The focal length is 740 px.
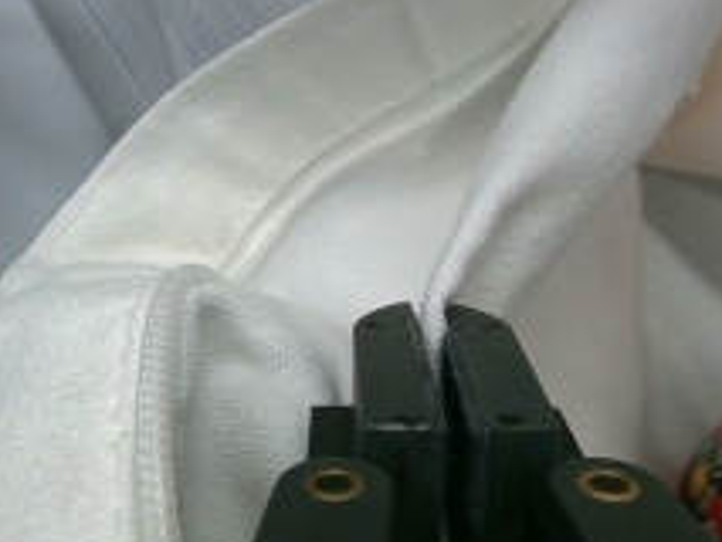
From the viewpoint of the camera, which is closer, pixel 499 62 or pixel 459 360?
pixel 459 360

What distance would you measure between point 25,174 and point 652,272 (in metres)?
0.198

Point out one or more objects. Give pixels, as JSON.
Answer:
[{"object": "fabric", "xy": [289, 252]}]

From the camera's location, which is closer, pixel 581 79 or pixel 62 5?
pixel 581 79

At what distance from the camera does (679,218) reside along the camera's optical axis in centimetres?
22.4

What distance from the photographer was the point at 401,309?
0.113m

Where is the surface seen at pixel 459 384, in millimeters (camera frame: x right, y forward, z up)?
(12, 88, -14)

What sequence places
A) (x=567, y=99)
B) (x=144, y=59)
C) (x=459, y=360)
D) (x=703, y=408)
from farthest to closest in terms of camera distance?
(x=144, y=59) → (x=703, y=408) → (x=567, y=99) → (x=459, y=360)

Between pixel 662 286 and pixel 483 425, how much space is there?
6.07 inches

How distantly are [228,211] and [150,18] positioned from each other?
0.137m

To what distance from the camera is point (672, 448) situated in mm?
186

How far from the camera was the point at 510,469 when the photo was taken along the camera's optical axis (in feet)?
0.250

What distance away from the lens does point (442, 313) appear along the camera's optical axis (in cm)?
11.3

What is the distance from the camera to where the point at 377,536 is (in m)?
0.063

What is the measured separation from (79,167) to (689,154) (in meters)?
0.188

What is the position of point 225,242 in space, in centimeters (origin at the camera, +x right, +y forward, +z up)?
(-3.4, 18.5, 0.7)

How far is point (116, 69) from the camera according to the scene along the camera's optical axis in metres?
0.269

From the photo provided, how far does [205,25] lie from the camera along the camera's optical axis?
28.1cm
